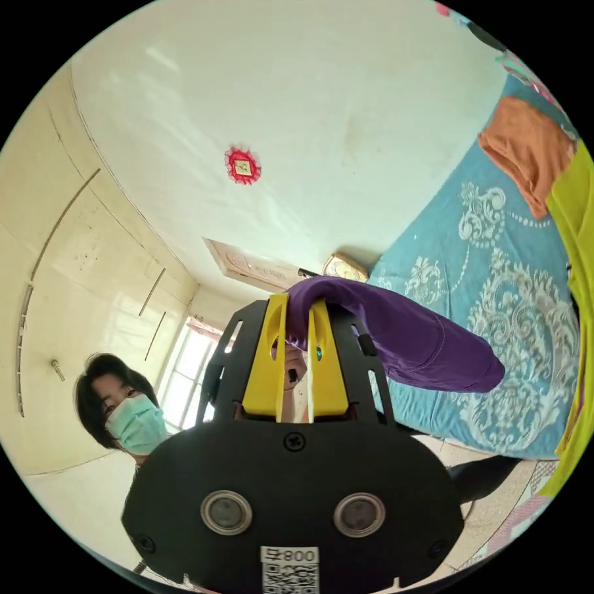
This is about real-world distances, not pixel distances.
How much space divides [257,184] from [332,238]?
0.71 metres

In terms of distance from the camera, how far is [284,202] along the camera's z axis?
123.9 centimetres

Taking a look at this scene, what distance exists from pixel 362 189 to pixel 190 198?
1.53 m

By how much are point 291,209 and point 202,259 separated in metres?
2.12

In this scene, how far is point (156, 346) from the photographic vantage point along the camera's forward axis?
3222mm

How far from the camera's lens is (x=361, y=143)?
2.266ft

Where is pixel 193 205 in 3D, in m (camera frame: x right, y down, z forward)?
(-1.028, -0.916, 1.537)

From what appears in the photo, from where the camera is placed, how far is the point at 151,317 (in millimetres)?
2868

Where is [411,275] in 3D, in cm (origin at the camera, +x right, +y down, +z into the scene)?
(60.8, -11.5, 86.3)

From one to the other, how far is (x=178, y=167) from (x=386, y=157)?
1.51m

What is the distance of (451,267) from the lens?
56.8cm

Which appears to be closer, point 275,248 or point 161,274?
point 275,248

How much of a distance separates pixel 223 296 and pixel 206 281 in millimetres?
543

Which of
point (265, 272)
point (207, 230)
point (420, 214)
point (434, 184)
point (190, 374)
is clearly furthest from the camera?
point (190, 374)

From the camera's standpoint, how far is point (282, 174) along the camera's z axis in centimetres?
101.9

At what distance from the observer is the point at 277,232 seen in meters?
1.60

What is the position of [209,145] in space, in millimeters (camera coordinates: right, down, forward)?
(-576, -1001, 890)

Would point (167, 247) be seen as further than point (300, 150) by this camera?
Yes

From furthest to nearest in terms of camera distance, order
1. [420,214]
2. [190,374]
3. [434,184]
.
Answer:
1. [190,374]
2. [420,214]
3. [434,184]

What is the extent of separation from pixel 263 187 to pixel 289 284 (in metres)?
1.75

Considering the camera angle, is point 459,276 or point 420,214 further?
point 420,214

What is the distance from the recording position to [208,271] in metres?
3.21

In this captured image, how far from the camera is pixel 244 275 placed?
3123mm
